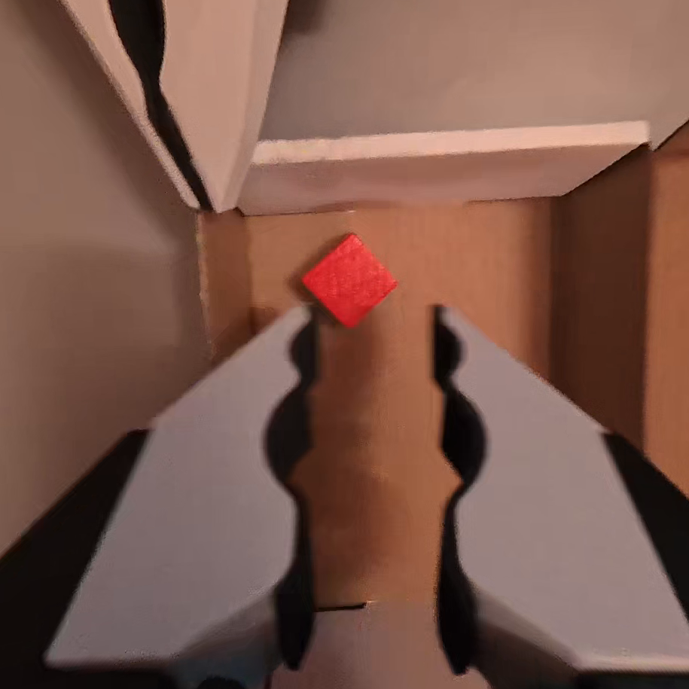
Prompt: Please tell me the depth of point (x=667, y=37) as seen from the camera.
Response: about 186mm

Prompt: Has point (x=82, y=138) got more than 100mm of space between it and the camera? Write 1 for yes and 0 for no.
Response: 1

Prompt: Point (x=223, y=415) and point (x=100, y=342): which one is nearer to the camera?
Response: point (x=223, y=415)

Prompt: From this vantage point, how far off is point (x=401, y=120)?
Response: about 190mm

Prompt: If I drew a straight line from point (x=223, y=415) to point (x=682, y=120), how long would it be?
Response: about 177mm

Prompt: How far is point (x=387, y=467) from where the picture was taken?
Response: about 207mm

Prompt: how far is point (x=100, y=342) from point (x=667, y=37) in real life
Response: about 203mm

